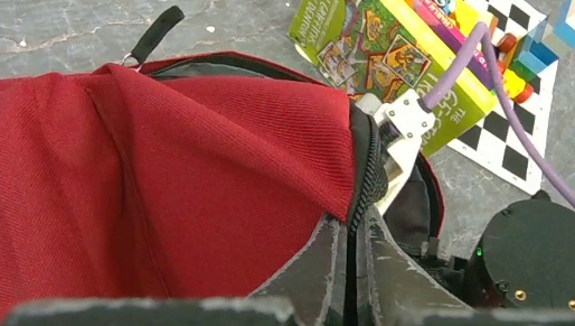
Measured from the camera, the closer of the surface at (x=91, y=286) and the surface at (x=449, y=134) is the surface at (x=91, y=286).
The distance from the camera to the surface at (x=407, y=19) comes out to 40.1 centimetres.
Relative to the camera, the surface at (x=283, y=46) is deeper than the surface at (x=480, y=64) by 10.1 centimetres.
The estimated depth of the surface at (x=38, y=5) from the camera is 44.6 centimetres.
